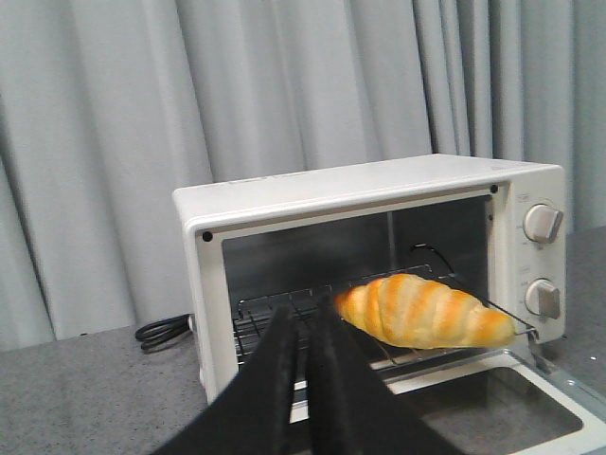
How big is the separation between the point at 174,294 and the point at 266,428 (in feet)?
2.203

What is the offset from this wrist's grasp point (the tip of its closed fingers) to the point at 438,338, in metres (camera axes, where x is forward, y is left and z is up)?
(0.261, -0.109, -0.072)

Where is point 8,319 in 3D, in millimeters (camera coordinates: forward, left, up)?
(625, 391, -148)

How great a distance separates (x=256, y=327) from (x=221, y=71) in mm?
383

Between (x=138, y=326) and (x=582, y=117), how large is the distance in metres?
0.881

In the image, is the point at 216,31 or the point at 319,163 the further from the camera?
the point at 319,163

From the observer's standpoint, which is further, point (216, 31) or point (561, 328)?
point (216, 31)

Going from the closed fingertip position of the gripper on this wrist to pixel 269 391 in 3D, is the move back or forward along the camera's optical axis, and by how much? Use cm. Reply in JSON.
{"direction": "back", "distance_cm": 4.1}

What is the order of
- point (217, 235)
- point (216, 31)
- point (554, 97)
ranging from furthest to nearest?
1. point (554, 97)
2. point (216, 31)
3. point (217, 235)

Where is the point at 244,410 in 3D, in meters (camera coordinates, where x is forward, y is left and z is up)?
(0.070, 0.009, -0.030)

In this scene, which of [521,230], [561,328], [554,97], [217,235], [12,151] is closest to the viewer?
[217,235]

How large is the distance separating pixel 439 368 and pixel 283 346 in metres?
0.371

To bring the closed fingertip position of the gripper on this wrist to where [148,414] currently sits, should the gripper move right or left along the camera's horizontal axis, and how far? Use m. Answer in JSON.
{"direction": "left", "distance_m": 0.151}

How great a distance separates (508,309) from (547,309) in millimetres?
34

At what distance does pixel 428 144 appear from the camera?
0.814 m

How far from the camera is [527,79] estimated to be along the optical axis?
2.862ft

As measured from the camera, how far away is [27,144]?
1.947 feet

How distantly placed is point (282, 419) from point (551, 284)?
0.448 metres

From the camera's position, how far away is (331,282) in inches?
23.92

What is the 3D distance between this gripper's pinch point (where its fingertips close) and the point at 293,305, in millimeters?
424

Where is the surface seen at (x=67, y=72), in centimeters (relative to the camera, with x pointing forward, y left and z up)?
(60.7, 30.4, 17.5)

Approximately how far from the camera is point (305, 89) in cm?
72.4

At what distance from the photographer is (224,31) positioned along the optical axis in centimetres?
65.4

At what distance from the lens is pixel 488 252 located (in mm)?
453

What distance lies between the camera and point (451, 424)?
0.402 meters

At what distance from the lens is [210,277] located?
35.9cm

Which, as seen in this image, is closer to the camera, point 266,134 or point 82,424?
point 82,424
